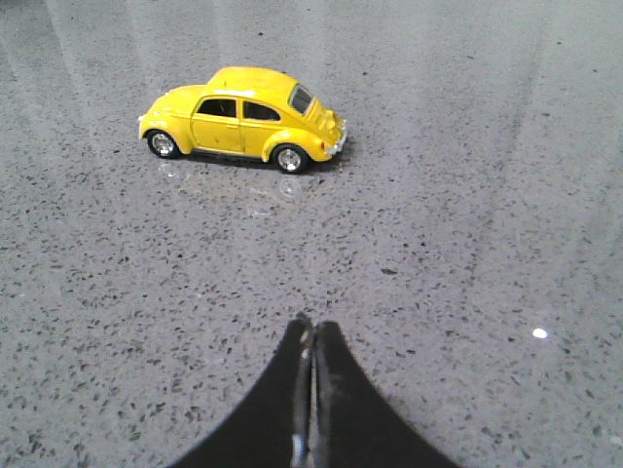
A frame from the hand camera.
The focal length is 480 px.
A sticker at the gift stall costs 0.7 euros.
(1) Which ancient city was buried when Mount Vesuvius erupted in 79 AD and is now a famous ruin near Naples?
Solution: Pompeii was buried by that eruption.
(2) does the spot at pixel (594, 331) sit closer to the lens than the spot at pixel (275, 246) does
Solution: Yep.
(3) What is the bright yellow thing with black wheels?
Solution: It's a toy car shaped like a classic Volkswagen Beetle.
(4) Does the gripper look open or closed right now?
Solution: The gripper looks closed, with its dark fingers together.
(5) Please tell me whether the beetle at pixel (243, 118) or the spot at pixel (231, 311) is farther from the camera.
Solution: My answer is the beetle at pixel (243, 118).
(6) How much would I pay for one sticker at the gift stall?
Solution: 0.7 euros
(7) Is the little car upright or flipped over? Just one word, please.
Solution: Upright
